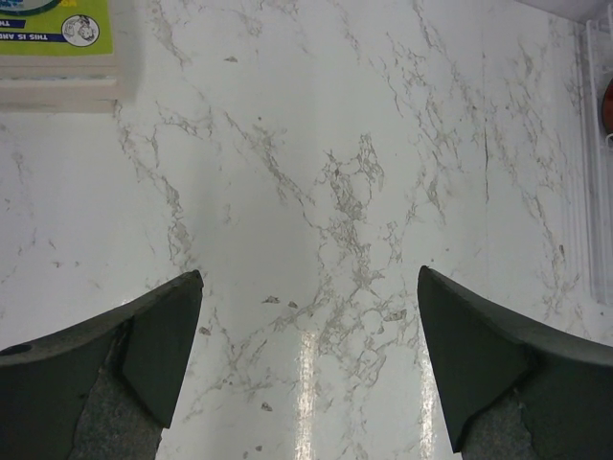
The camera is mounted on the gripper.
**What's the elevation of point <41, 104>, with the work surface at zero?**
0.016 m.

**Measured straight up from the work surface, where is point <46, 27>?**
0.070 m.

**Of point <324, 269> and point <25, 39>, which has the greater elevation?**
Point <25, 39>.

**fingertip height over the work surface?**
0.193 m.

